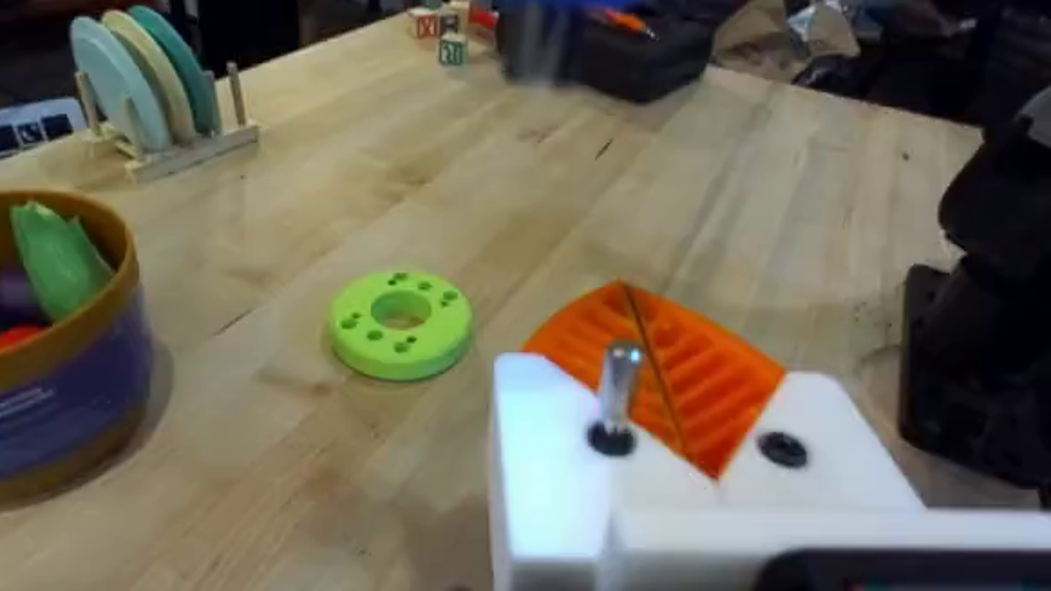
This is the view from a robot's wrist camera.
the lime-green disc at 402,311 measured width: 8.5 cm
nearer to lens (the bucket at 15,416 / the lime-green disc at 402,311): The bucket
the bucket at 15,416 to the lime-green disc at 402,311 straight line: 21.3 cm
